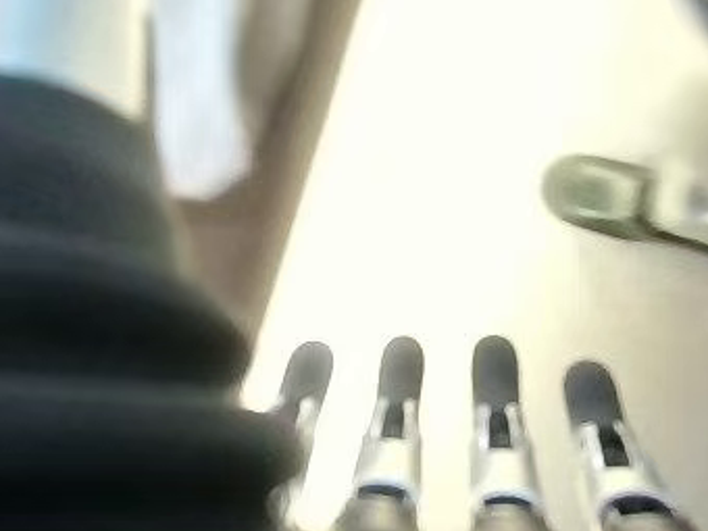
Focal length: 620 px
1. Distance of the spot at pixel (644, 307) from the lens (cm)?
Approximately 54.4 cm.
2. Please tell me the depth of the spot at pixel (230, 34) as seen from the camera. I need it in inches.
Somewhere near 13.7 in.
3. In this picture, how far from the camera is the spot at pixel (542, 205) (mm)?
I'd say 575 mm.
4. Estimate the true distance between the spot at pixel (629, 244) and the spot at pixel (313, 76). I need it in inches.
~12.5 in
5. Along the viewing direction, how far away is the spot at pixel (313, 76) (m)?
It's 0.471 m away.
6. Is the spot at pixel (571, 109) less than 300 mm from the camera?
No.
